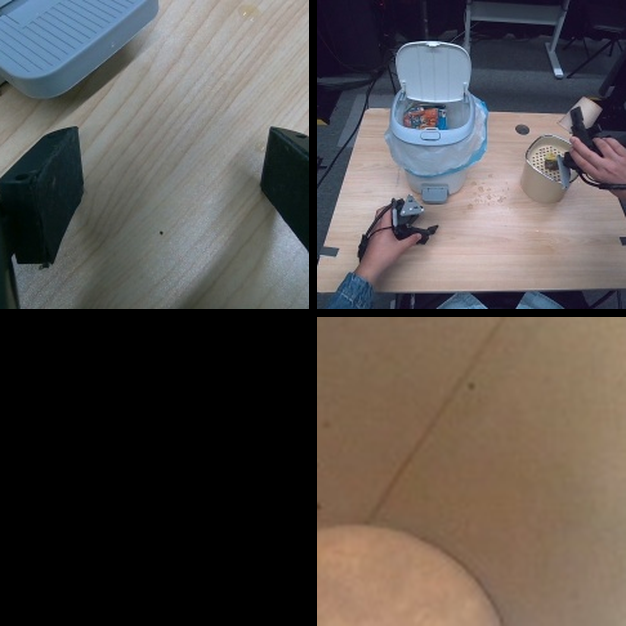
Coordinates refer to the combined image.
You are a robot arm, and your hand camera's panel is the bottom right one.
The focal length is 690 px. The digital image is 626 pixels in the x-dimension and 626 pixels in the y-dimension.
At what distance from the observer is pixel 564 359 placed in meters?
0.084

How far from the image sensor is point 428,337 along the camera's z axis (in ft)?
0.289

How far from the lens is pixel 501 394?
0.299 ft

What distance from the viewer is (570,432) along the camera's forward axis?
8.7 centimetres

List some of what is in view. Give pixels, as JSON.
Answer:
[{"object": "paper cup", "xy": [400, 438]}]

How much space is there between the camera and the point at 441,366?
91 millimetres

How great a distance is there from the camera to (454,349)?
0.292 ft
